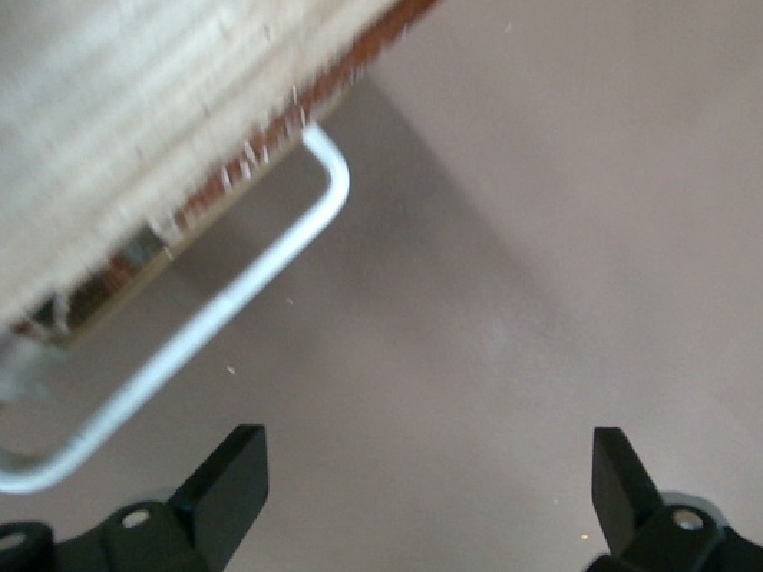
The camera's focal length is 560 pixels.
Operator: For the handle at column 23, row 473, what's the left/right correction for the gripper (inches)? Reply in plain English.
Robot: The left/right displacement of the handle at column 23, row 473 relative to the tool tip is 5.4 in left.
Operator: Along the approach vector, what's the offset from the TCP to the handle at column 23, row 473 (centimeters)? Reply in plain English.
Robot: Ignoring sideways offset, the handle at column 23, row 473 is ahead of the fingertips along the gripper's axis by 2.1 cm.
